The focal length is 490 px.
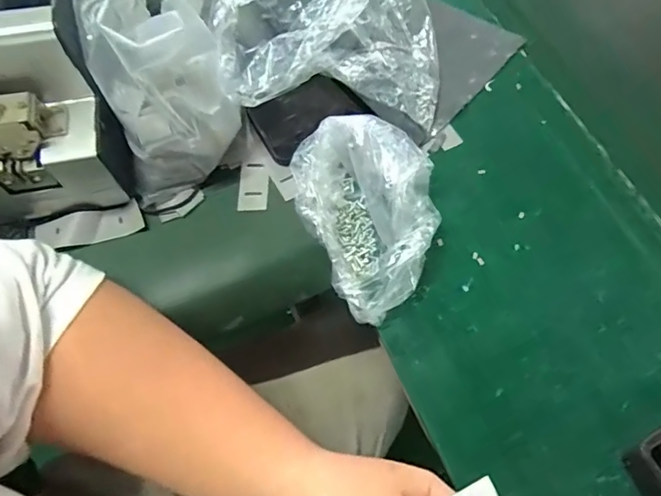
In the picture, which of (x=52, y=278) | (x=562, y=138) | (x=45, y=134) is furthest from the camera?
(x=562, y=138)

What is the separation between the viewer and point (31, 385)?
0.29 meters

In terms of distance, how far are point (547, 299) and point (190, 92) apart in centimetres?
34.2

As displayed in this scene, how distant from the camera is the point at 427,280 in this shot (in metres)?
0.42

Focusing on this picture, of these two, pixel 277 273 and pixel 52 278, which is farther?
pixel 277 273

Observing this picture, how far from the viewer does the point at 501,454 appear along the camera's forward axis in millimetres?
362

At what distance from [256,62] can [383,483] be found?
317 mm

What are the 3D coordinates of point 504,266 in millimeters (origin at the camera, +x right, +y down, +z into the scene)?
(154, 15, 426)

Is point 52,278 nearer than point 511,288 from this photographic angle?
Yes

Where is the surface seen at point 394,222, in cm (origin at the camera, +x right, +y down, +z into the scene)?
(5.4, -2.2, 40.4)

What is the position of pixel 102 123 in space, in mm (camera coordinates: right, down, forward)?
(-172, -96, 381)

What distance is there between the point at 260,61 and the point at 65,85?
14.5 centimetres

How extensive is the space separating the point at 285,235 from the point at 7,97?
0.22 m

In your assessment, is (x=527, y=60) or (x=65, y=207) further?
(x=527, y=60)

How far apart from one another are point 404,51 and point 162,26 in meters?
0.25

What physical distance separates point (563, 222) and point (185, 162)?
34.0cm

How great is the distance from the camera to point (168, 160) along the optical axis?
405mm

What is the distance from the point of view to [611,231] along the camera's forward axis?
1.440 ft

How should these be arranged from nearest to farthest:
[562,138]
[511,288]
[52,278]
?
[52,278] → [511,288] → [562,138]

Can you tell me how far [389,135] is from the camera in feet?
1.31

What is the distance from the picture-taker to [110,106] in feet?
1.24

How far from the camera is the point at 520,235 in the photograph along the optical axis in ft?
1.43

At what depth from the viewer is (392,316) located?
1.348 feet
